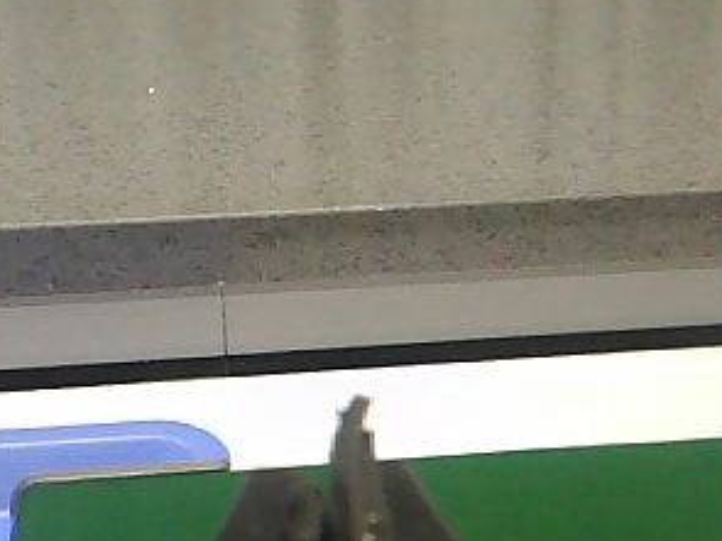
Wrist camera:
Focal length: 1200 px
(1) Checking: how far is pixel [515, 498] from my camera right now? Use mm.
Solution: 432mm.
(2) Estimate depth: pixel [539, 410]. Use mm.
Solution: 602mm.
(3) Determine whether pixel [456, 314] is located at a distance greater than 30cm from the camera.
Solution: Yes.
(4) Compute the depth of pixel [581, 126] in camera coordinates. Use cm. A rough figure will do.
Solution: 70cm.
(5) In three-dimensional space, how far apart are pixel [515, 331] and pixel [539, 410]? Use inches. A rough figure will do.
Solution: 2in.
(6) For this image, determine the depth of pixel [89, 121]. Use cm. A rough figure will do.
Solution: 71cm.
